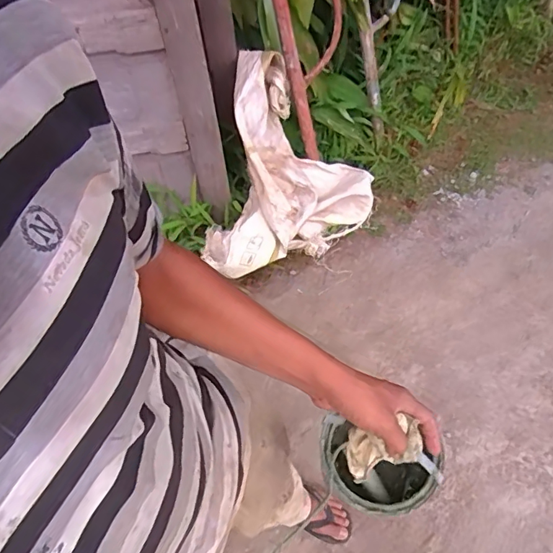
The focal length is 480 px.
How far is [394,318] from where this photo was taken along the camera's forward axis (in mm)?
1511

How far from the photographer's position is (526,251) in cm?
159.3

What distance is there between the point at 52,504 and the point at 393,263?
145.3cm

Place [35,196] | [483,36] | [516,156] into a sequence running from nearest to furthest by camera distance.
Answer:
[35,196], [516,156], [483,36]

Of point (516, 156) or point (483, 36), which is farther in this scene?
point (483, 36)

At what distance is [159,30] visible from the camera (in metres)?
1.251

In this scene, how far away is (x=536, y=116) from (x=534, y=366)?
1.051 m

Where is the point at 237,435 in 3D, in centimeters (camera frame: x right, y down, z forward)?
(-4.6, 18.7, 56.7)

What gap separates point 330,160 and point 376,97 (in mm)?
263

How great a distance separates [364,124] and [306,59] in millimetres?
307

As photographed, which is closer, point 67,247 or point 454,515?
point 67,247

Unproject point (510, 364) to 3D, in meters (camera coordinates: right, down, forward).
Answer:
(0.683, 0.258, 1.408)

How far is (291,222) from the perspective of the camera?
1.484 m

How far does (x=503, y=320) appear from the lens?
4.842 feet

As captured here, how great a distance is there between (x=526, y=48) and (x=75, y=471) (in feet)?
7.662

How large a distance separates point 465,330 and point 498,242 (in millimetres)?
360

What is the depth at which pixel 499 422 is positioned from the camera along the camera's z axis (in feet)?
4.347

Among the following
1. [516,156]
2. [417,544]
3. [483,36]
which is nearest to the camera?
[417,544]

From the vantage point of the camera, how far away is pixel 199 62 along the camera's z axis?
50.87 inches

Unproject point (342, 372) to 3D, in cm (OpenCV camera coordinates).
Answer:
(6.9, 10.1, 50.5)

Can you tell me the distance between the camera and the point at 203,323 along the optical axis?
0.495 metres

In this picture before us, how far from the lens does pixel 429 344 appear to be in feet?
4.778

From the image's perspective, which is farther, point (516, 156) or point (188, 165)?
point (516, 156)
